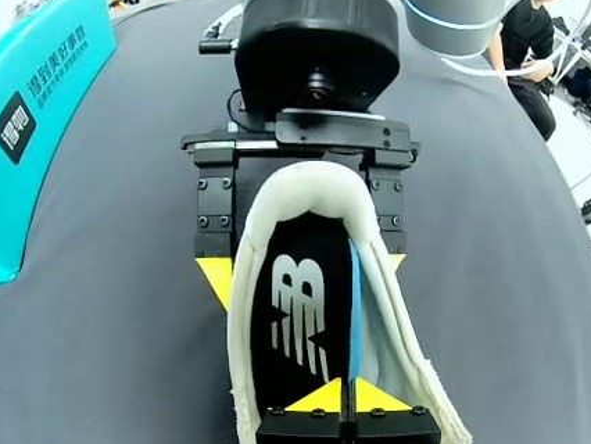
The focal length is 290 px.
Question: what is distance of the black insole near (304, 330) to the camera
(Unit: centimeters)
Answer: It's about 11.8 cm away.

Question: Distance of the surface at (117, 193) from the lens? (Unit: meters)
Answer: It's about 0.230 m away.

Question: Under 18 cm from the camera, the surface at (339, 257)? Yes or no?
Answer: Yes.

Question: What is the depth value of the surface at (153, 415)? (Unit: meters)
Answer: 0.151 m, roughly.

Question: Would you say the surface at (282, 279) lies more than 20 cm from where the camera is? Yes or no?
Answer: No.

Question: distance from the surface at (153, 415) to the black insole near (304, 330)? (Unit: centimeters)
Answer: I'd say 13.7 cm.

